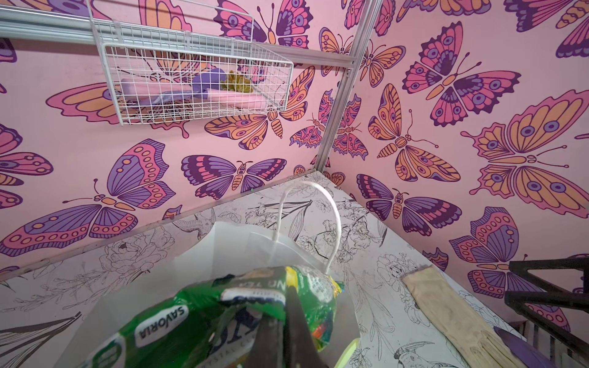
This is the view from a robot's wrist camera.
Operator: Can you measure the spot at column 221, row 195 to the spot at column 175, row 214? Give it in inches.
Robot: About 5.5 inches apart.
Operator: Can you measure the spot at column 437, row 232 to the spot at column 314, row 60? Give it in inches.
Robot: About 24.5 inches apart.
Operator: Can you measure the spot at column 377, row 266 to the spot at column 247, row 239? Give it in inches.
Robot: About 18.3 inches apart.
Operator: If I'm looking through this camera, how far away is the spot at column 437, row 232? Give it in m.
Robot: Depth: 0.646 metres.
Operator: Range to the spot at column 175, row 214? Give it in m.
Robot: Somewhere near 0.578 metres.
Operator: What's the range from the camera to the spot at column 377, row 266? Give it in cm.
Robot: About 57.1 centimetres.
